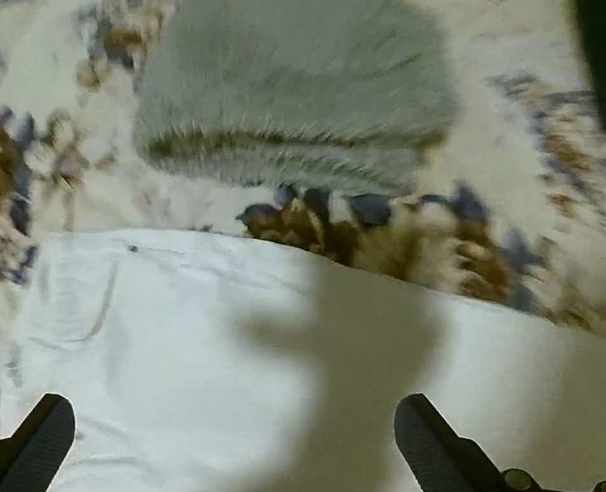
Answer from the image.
Q: Hey, which is nearer the camera, the spot at (224, 173) or the spot at (441, 108)?
A: the spot at (441, 108)
Q: Estimate depth: the spot at (200, 405).
A: 312 millimetres
Q: Along the viewing direction, how far away is the spot at (71, 297)?
A: 336 millimetres
Q: What's the camera's distance to the spot at (519, 458)?
A: 301 millimetres
Q: Let me know the depth of the spot at (522, 370).
A: 322 millimetres
Q: Compute the depth of the spot at (181, 372) in camera coordinates.
A: 320 millimetres
Q: Can you estimate how far the spot at (441, 108) is from the spot at (200, 405)?
A: 326 millimetres
